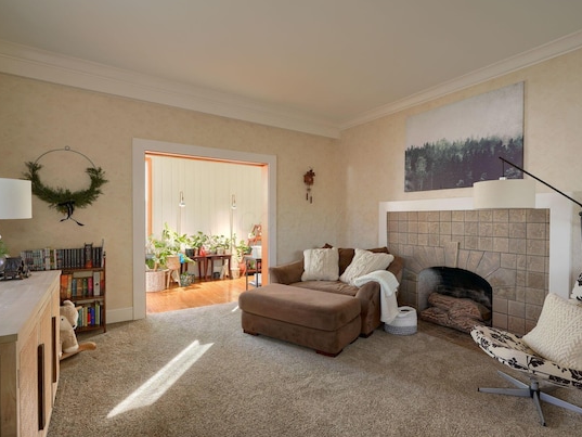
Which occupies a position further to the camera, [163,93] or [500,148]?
[163,93]

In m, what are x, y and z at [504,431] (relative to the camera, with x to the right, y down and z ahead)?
(1.26, 1.25, 1.91)

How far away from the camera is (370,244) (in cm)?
500

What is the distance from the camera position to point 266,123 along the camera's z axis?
490cm

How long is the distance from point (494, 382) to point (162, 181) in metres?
6.38

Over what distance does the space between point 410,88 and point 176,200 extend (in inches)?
197

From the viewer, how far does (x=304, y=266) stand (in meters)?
4.48

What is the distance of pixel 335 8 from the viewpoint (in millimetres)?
2563

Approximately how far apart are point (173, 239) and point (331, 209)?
3.24 metres

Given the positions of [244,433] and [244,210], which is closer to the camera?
[244,433]

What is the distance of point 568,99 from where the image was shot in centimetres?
294

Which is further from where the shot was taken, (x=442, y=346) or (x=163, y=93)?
(x=163, y=93)

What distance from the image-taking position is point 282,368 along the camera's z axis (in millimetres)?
2780

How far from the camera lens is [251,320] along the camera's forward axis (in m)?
3.50

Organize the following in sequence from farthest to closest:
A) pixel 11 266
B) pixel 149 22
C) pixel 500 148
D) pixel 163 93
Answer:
pixel 163 93 → pixel 500 148 → pixel 149 22 → pixel 11 266

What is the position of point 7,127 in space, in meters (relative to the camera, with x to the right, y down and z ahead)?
(-2.74, -0.88, 3.40)

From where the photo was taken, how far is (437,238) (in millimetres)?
4014

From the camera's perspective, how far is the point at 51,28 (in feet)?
9.87

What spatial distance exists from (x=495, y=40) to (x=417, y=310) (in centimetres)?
305

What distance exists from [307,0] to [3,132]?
3.12 metres

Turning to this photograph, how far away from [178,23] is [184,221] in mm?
4802

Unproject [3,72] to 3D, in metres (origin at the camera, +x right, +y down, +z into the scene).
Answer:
(-2.72, -1.39, 3.35)

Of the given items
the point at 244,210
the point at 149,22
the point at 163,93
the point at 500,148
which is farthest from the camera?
the point at 244,210
